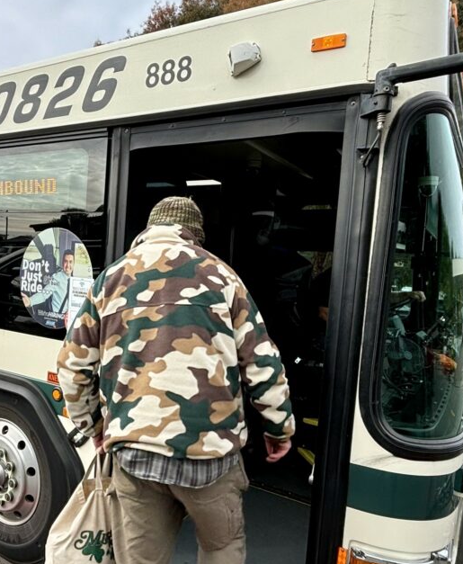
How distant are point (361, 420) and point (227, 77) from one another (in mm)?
1419

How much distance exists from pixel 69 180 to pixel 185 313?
1257mm

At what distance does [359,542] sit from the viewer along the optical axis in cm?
174

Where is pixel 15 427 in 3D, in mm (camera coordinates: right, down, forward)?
(-1163, 790, 2805)

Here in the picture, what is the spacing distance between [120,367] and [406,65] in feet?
4.62

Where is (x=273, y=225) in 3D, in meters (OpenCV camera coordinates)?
(0.36, -0.47, 4.25)

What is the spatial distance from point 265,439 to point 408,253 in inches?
34.1

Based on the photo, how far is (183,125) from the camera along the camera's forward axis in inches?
87.4

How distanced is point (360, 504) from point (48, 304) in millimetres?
1786

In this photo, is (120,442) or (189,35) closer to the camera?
(120,442)

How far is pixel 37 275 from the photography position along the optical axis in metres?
2.71

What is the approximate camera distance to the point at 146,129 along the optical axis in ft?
7.72

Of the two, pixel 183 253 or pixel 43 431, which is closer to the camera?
pixel 183 253

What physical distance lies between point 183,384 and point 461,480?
4.62ft

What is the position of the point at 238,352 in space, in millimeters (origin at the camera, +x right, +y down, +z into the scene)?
(28, 255, 1841)

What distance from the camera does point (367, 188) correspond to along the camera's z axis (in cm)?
175

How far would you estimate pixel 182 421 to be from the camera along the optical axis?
1.68 meters

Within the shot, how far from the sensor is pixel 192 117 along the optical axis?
2195mm

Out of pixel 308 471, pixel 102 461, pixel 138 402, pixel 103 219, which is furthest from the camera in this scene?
pixel 308 471

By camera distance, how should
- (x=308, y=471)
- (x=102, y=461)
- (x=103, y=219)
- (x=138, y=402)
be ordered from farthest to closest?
(x=308, y=471), (x=103, y=219), (x=102, y=461), (x=138, y=402)

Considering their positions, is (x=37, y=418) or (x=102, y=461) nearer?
(x=102, y=461)

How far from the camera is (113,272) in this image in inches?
74.0

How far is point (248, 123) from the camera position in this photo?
2042 mm
